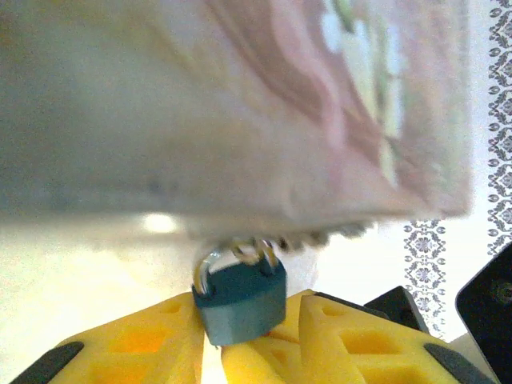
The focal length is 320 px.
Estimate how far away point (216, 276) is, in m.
0.086
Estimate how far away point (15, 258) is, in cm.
9.2
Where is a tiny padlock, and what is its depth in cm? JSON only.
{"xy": [241, 299], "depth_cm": 7.9}
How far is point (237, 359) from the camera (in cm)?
10.3
